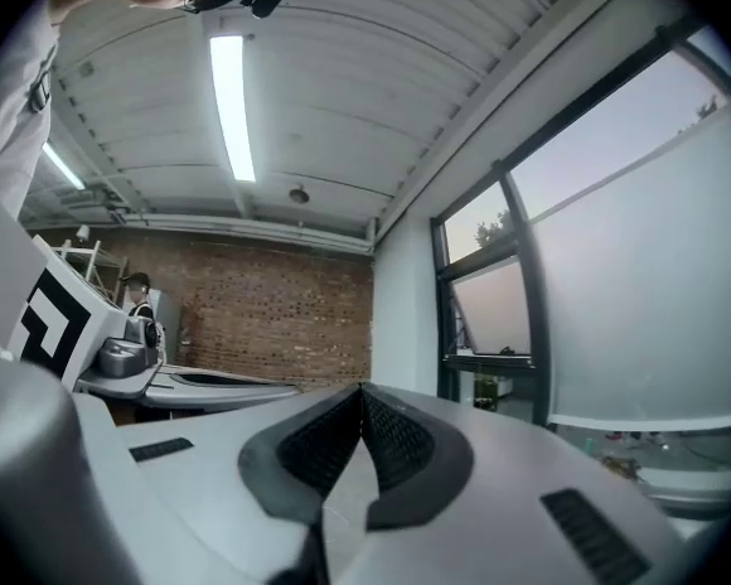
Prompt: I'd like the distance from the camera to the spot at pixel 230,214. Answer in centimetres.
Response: Roughly 230.3 cm

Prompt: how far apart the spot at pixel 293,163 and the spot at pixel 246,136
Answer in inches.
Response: Roughly 29.0 in

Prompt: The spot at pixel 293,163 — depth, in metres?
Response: Roughly 1.649 m

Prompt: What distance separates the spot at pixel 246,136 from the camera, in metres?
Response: Roughly 0.959 m

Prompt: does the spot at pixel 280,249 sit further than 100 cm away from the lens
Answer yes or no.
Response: Yes

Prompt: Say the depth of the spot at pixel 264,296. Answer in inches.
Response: Roughly 91.7 in

